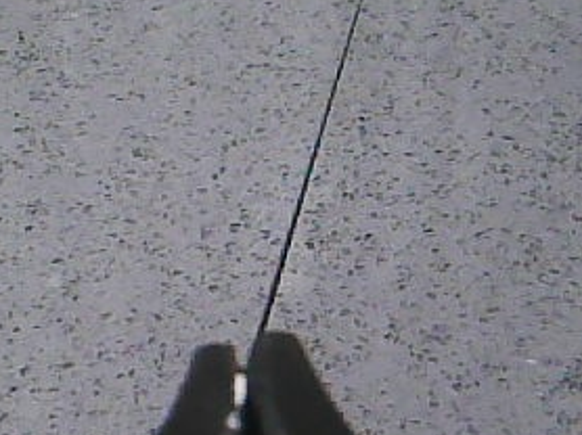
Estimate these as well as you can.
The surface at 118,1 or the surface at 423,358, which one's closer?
The surface at 423,358
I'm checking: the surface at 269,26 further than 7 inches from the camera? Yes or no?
Yes
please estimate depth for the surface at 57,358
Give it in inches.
11.3 inches
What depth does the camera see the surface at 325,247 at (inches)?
12.4 inches
